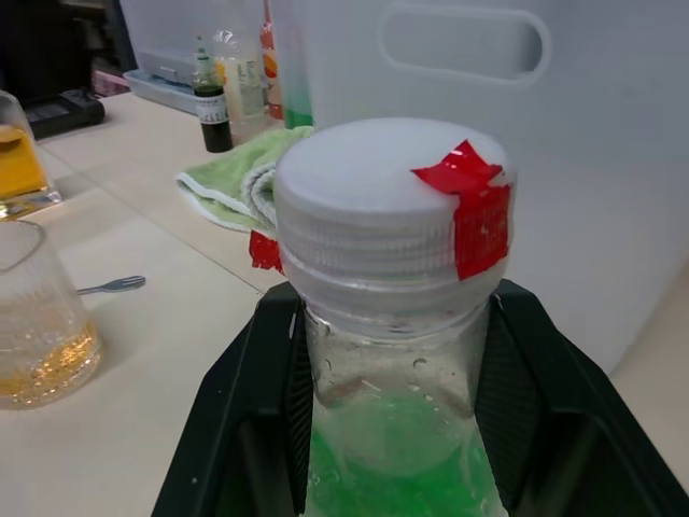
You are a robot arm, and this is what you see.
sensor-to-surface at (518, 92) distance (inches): 6.9
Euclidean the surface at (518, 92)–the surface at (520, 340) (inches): 5.7
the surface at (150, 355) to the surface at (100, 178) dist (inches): 12.5
